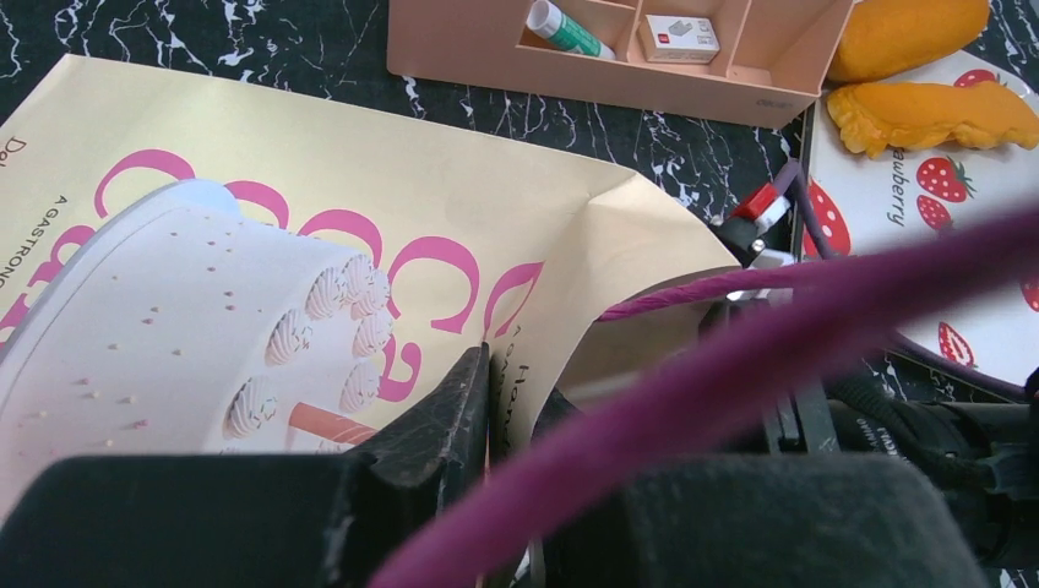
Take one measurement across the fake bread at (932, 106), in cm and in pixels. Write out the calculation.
Real size ≈ 5.3 cm
Opposite edges: (932, 84), (933, 145)
Size in pixels = √((933 − 932)² + (145 − 84)²) = 61 px
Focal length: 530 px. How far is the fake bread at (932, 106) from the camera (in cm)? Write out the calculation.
Depth = focal length × real size / size in pixels = 530 × 5.3 / 61 = 46.0 cm
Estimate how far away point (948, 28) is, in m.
0.453
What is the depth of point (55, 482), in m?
0.033
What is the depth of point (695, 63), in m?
0.399
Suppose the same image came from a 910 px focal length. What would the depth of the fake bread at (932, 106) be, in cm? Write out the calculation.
Depth = focal length × real size / size in pixels = 910 × 5.3 / 61 = 79.1 cm
